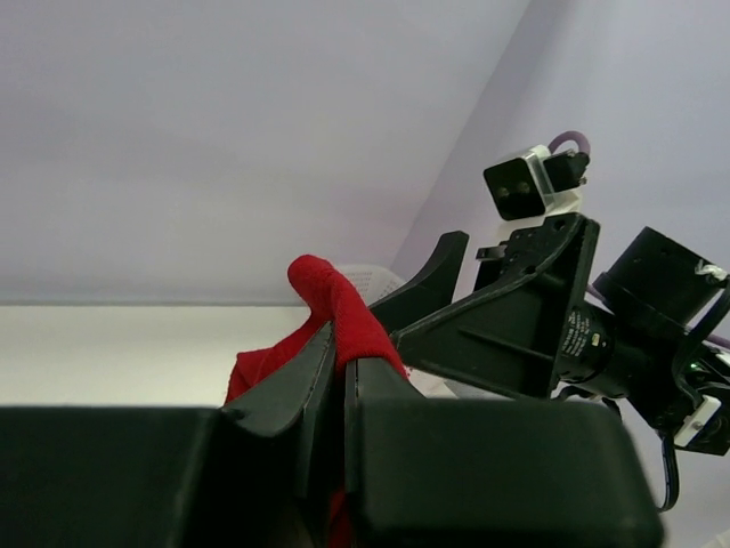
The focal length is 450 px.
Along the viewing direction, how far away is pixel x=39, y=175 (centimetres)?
59.2 centimetres
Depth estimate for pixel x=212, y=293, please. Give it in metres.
0.878 metres
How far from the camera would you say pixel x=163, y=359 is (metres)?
0.657 metres
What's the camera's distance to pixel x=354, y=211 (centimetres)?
98.2 centimetres
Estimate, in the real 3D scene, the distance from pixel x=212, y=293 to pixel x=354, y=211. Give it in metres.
0.345 metres
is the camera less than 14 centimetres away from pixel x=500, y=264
no
